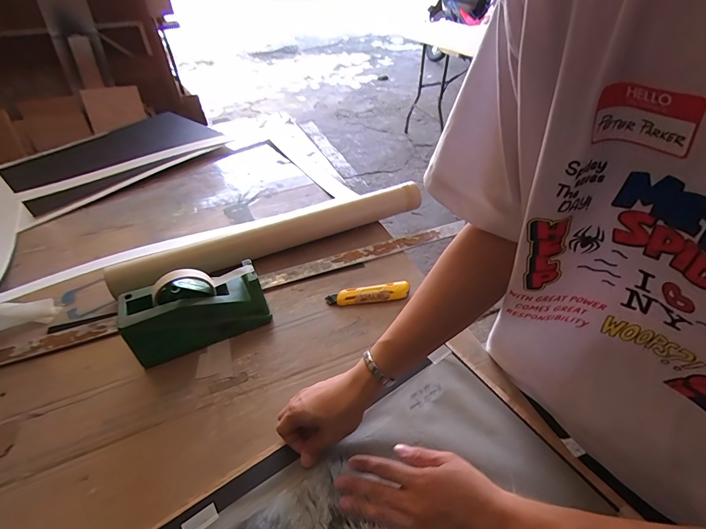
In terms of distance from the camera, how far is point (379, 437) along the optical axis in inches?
17.75

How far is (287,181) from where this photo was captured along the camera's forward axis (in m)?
0.964

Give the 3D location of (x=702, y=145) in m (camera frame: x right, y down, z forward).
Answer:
(0.201, -0.069, 0.206)

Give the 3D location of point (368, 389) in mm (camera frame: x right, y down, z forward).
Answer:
(17, 139, 399)

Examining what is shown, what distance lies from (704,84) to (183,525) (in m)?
0.564

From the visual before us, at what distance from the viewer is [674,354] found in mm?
317

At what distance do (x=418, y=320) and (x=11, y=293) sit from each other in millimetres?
674

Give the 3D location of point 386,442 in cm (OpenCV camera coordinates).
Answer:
(4.2, 22.1, 44.6)

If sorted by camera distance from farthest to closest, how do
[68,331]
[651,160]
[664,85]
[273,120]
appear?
[273,120], [68,331], [651,160], [664,85]

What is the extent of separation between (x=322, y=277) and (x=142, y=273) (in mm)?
318

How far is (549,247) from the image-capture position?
31.9 centimetres

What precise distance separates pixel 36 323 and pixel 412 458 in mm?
648

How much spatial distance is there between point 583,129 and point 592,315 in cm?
20.8

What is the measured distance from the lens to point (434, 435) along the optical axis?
450mm

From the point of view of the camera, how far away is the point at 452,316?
1.323ft

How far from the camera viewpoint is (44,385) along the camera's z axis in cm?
52.5

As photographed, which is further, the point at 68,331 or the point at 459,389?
the point at 68,331

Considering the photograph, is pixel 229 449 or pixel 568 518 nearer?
pixel 568 518

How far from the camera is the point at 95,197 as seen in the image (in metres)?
0.922

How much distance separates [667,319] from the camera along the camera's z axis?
0.306 meters

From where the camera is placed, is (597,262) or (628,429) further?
(628,429)

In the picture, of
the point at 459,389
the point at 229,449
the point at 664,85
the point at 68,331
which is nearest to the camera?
the point at 664,85

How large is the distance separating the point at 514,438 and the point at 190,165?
1032mm
